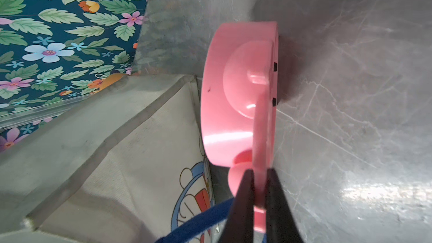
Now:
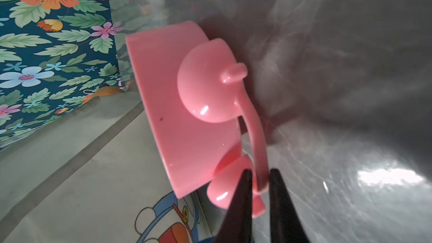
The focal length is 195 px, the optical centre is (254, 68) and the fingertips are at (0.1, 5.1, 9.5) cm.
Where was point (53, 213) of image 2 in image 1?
[127, 154]
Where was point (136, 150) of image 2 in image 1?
[178, 119]
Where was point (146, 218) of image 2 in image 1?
[187, 177]
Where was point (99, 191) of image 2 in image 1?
[154, 144]
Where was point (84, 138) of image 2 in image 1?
[137, 103]
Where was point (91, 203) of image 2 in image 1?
[149, 152]
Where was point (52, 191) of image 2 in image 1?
[124, 135]
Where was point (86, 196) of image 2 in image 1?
[145, 145]
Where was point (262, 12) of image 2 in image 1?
[332, 5]
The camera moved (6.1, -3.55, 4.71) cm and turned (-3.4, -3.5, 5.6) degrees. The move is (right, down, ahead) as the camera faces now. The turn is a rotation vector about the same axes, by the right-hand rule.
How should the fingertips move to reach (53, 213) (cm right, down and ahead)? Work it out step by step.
In image 1: (127, 154)
Lens distortion: small
With the camera's turn undone = (127, 154) rotated by (3.4, 3.5, -5.6) degrees = (154, 148)
Shift in x = 154 - 53 = 101 px
Pixels from centre = 154 - 254 = -100 px
Depth = (focal length · move right - pixels from centre · move ahead) / shift = (195 · 6.1 - (-100) · 4.71) / 101 = (1189.5 - (-471)) / 101 = 1660.5 / 101 = 16.4 cm
Right of the camera ≈ -17.0 cm
Down from the camera ≈ 11.4 cm
From the fingertips = (right, down, depth) - fingertips = (-17.0, 11.4, 16.4) - (0.1, 5.1, 9.5) = (-17.1, 6.3, 6.9) cm
Would closing now pinch that exact spot? no
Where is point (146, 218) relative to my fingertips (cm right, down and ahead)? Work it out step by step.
In image 1: (187, 177)
Lens distortion: small
With the camera's turn undone = (187, 177) rotated by (3.4, 3.5, -5.6) degrees = (212, 166)
Shift in x = 212 - 146 = 66 px
Pixels from centre = 212 - 254 = -42 px
Depth = (focal length · move right - pixels from centre · move ahead) / shift = (195 · 6.1 - (-42) · 4.71) / 66 = (1189.5 - (-197.82)) / 66 = 1387.32 / 66 = 21.0 cm
Right of the camera ≈ -11.7 cm
Down from the camera ≈ 15.1 cm
From the fingertips = (right, down, depth) - fingertips = (-11.7, 15.1, 21.0) - (0.1, 5.1, 9.5) = (-11.8, 10.0, 11.5) cm
Would closing now pinch that exact spot? no
